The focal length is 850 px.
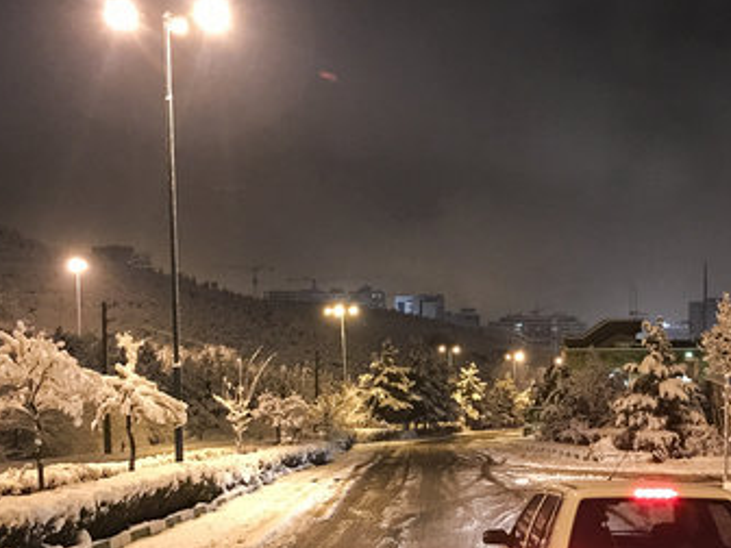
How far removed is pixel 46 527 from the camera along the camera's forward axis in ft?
39.7

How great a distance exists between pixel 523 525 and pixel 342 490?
17710mm

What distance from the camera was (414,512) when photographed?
18.6 meters

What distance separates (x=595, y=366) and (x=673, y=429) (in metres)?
14.0

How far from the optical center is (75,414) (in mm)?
18035

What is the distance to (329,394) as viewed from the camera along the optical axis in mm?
62166

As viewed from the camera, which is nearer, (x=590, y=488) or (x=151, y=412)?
(x=590, y=488)

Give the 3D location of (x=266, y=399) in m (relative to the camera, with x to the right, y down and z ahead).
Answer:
(-4.75, 6.15, 41.69)

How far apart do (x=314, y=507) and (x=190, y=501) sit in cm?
282

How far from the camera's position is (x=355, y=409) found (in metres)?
63.3

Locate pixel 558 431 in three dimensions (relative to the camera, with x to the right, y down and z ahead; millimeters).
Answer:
(9854, 8097, 42351)

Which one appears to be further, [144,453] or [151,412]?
[144,453]

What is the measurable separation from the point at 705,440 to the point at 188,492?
23584 mm

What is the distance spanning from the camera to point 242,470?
23627 mm

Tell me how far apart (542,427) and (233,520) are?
29.9 metres

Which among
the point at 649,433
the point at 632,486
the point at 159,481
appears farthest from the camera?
the point at 649,433

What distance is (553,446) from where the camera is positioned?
39.1 m

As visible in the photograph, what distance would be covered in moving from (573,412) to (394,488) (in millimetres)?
20461

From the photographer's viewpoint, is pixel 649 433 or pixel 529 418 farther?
pixel 529 418

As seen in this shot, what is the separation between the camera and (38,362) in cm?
1804

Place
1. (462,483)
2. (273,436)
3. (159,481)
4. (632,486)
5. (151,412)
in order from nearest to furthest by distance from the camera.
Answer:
(632,486) → (159,481) → (151,412) → (462,483) → (273,436)

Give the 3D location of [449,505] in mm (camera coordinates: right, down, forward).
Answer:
(1994, 5532, 19802)

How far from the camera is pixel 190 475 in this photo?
18.4 metres
